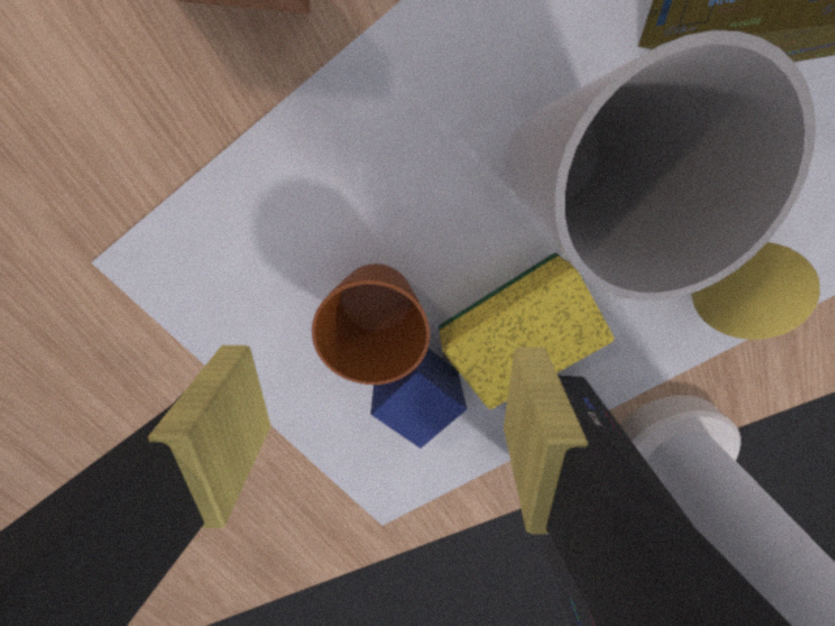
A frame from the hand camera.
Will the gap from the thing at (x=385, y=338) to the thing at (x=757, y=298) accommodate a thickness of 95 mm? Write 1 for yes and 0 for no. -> 1
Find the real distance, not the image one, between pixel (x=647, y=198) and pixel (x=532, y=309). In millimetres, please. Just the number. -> 78
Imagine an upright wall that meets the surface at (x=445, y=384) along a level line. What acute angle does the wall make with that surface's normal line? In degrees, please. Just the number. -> 89
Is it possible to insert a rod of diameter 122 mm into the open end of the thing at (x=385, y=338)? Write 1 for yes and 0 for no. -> 0
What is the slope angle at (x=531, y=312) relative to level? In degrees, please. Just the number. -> 0
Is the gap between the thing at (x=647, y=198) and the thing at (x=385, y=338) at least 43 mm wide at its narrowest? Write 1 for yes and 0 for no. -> 1
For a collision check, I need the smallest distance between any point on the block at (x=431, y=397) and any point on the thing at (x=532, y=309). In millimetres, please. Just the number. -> 7
